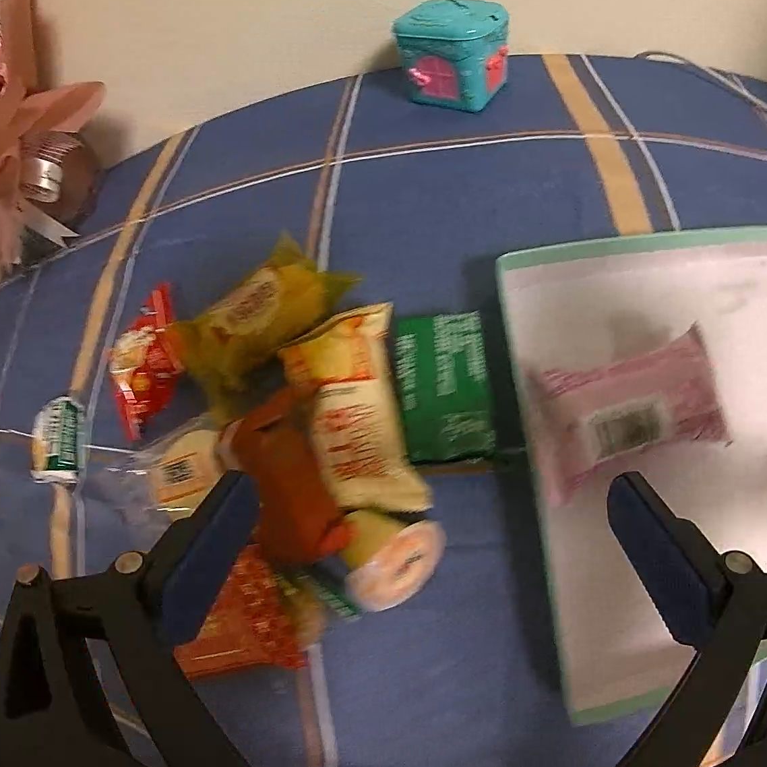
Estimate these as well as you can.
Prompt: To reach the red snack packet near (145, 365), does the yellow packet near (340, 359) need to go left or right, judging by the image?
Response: Left.

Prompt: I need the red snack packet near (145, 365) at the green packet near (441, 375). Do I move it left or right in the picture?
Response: Right.

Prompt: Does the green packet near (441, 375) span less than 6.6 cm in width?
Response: Yes.

